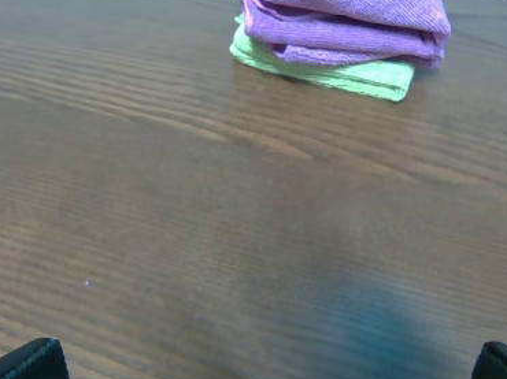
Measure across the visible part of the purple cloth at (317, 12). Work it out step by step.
Physical size ≈ 14.3 cm
Edges: (244, 12), (444, 12)
Size in the image = 444 − 244 = 200 px
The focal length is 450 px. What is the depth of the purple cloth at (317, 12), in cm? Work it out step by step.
Distance = focal length × physical size / size in the image = 450 × 14.3 / 200 = 32.2 cm
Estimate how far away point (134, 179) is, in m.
0.290
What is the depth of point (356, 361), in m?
0.220
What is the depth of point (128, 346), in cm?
21.8
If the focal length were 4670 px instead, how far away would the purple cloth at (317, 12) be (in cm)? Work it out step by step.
Distance = focal length × physical size / size in the image = 4670 × 14.3 / 200 = 333.9 cm
